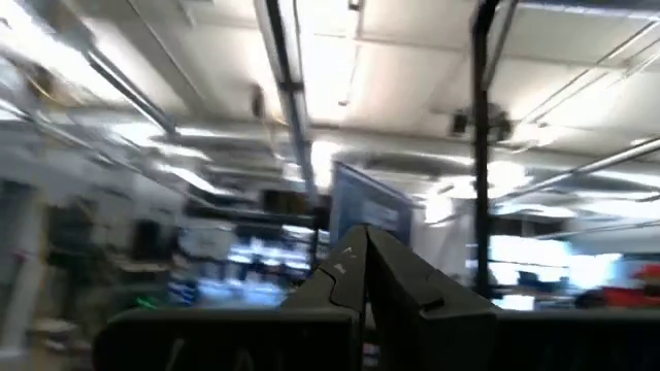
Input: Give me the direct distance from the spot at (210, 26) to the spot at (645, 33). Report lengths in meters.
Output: 2.780 m
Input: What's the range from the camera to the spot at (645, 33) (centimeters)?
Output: 202.6 cm
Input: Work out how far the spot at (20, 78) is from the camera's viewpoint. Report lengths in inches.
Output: 109.6 in
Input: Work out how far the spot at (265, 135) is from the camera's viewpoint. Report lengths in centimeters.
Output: 353.4 cm
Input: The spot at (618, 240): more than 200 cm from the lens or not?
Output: yes
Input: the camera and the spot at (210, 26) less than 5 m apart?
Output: yes
